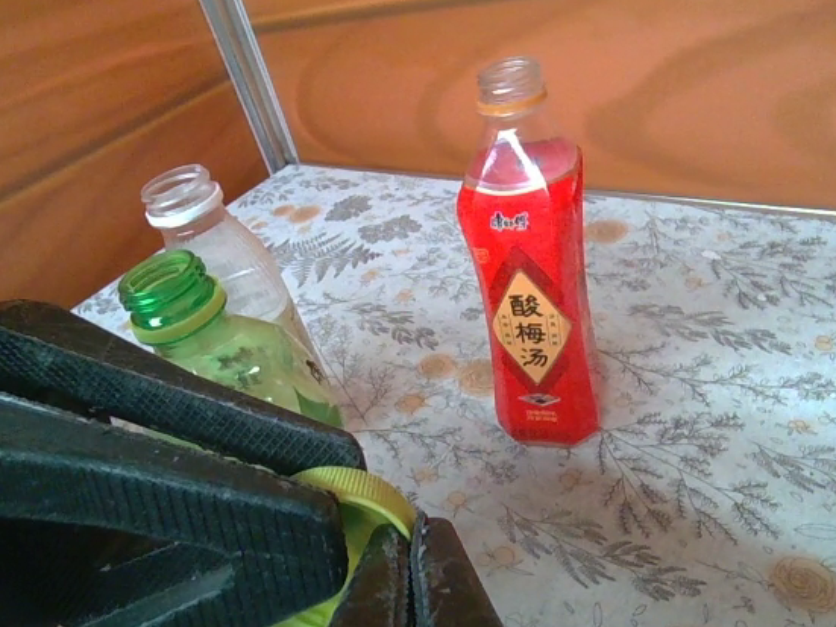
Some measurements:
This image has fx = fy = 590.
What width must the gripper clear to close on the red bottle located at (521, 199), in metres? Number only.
0.051
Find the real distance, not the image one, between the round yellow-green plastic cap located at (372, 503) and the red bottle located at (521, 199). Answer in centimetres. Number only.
20.0
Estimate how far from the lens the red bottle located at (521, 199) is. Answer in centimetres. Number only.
25.8
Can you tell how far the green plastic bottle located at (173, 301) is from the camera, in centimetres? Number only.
17.5
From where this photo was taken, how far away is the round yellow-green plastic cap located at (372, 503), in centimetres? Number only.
8.9
